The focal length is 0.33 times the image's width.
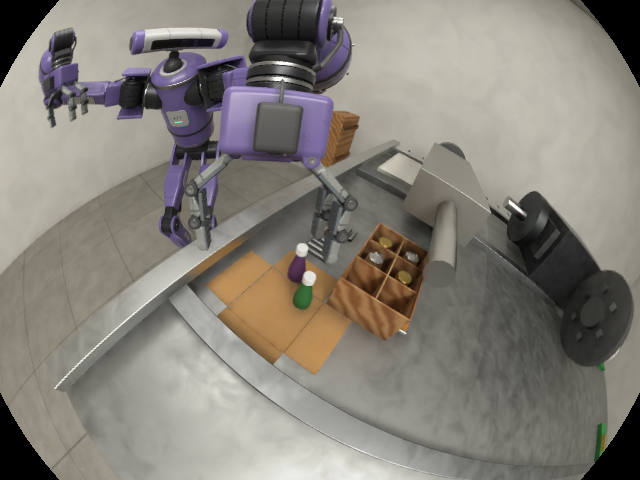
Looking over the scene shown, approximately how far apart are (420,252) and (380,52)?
79.14 inches

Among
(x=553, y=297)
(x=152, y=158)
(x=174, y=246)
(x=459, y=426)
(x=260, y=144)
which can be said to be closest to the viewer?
(x=260, y=144)

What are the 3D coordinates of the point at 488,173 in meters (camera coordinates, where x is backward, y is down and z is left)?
(-1.460, -0.608, -1.540)

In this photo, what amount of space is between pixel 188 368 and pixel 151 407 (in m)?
0.109

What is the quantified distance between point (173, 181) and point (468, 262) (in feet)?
4.438

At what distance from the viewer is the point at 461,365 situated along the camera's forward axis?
37.1cm

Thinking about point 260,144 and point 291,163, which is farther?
point 291,163

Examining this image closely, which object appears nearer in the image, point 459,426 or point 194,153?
point 459,426

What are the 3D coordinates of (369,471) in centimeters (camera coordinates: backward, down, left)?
(-19.7, 38.7, -8.3)

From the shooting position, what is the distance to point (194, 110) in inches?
24.17

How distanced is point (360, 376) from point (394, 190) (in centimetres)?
75.1

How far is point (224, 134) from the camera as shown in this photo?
0.138 m

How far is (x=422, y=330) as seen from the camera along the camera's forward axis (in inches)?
16.94

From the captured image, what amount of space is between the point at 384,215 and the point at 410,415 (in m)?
0.623

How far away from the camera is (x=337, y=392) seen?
30.6cm

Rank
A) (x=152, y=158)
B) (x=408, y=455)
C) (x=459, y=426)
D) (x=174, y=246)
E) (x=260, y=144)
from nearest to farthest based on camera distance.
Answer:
(x=260, y=144) → (x=408, y=455) → (x=459, y=426) → (x=174, y=246) → (x=152, y=158)

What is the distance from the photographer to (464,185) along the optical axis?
1.990ft

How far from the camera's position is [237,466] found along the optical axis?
0.569 ft

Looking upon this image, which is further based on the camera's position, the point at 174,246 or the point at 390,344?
the point at 174,246

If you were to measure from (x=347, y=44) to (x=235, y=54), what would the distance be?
9.930ft

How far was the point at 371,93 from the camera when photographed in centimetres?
167.9

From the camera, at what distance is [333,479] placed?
18.3cm

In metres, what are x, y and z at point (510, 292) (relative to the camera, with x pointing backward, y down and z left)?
(-0.604, 0.213, -0.773)
